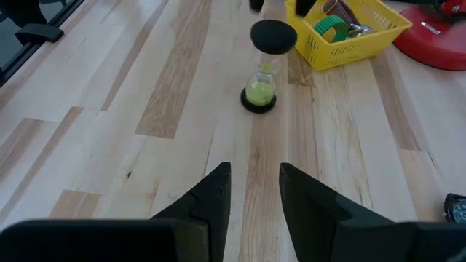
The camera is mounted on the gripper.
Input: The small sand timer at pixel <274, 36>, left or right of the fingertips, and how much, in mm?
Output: 28 millimetres to the right
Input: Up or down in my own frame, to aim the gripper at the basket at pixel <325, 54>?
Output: up
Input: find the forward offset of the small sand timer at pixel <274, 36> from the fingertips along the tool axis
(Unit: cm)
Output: 14.6 centimetres
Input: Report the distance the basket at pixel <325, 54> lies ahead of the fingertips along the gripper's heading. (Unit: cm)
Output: 23.4 centimetres
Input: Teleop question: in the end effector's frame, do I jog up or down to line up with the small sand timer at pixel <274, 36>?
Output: up
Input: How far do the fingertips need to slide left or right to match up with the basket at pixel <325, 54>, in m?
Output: 0.112 metres to the right
